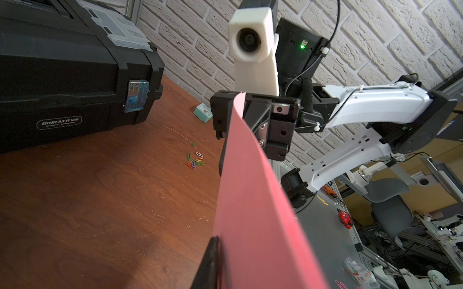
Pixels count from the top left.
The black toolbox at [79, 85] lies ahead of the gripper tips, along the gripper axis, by 21 cm.
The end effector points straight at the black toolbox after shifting 24 cm left and 6 cm up.
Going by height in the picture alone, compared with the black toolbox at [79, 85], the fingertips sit lower.
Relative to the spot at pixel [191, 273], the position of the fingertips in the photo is higher.
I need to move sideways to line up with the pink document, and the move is 1 cm right.
